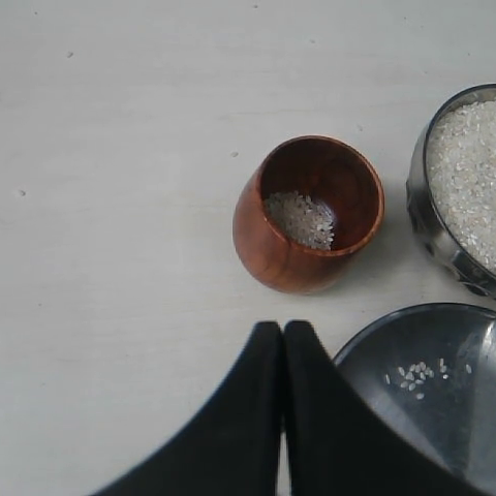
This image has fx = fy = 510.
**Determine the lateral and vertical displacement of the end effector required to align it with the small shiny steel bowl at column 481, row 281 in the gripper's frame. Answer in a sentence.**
It's 10.8 cm to the right and 5.3 cm down.

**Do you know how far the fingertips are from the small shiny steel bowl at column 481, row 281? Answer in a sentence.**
The gap is 19.0 cm.

